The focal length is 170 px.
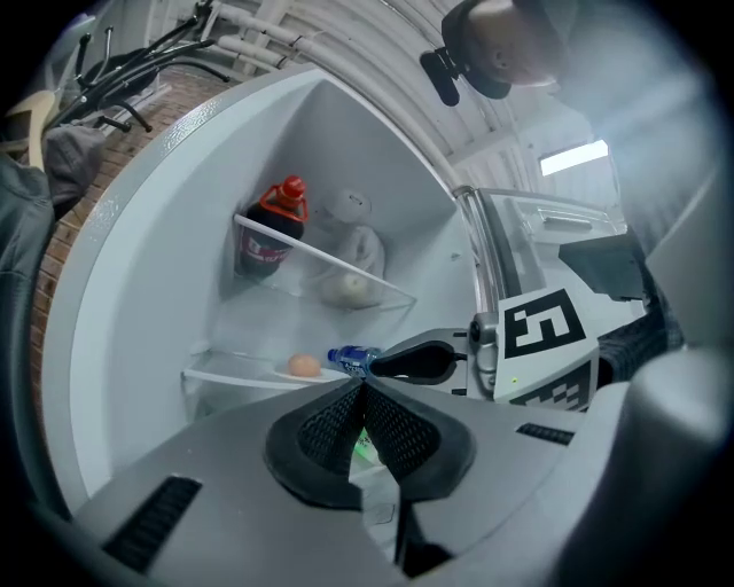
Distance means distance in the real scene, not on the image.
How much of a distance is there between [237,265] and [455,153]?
6.511ft

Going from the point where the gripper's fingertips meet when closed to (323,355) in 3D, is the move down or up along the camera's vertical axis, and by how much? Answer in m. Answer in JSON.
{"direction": "down", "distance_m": 0.146}

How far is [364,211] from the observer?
432 millimetres

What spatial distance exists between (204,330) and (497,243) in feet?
1.848

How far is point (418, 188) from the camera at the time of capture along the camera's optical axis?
0.359m

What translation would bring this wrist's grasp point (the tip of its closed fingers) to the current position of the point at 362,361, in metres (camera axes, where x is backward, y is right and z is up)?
(-0.288, -0.010, -0.114)

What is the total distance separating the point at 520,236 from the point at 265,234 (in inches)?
18.32

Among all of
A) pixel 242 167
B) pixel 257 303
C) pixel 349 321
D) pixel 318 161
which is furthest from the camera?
pixel 349 321

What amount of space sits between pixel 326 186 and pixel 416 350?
15.48 inches

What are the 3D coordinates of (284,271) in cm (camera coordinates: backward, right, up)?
(-49.1, -23.7, 6.4)

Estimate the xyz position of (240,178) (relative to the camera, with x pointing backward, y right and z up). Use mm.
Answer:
(-148, -139, 129)

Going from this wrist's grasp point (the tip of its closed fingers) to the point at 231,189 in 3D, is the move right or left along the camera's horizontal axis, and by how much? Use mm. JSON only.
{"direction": "left", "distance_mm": 148}

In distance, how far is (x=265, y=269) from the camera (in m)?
0.369

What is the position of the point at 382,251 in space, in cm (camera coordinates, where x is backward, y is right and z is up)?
(-49.3, 5.4, 11.9)

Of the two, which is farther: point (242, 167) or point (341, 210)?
point (341, 210)

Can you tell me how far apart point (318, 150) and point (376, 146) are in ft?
0.382

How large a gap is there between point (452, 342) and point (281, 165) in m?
0.448

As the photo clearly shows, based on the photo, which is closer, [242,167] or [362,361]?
[242,167]

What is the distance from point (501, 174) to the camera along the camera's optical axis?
1.386 metres

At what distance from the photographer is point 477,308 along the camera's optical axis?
30.1cm

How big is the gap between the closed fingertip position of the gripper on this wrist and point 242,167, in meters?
0.235

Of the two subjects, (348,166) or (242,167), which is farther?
(348,166)

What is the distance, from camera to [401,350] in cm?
17.7

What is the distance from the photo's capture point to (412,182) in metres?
0.347

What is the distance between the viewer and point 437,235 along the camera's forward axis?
421 millimetres

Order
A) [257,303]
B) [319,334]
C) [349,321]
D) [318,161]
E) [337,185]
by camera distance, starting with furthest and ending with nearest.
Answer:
[349,321] > [319,334] > [257,303] > [337,185] > [318,161]

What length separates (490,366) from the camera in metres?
0.104
